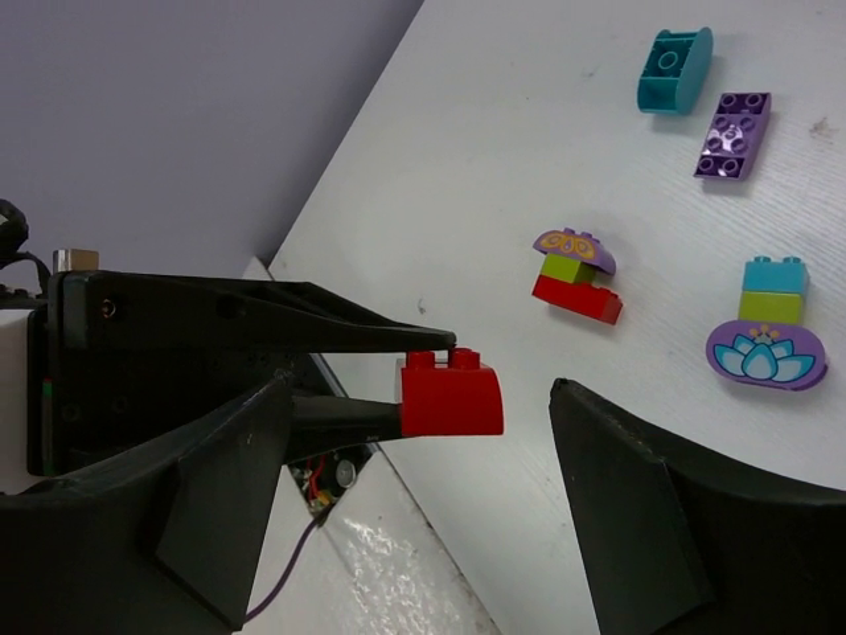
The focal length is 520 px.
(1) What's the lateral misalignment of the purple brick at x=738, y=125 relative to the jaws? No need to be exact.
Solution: right by 9 inches
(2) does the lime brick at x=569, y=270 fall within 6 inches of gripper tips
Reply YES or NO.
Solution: NO
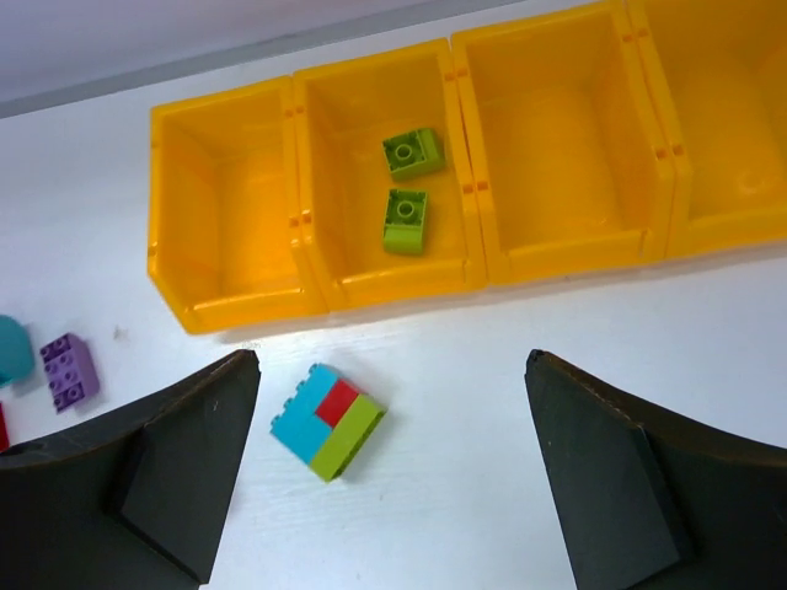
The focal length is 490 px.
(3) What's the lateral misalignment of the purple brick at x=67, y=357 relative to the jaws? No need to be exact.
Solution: left by 11 inches
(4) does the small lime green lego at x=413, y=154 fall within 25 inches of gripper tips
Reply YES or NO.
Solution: YES
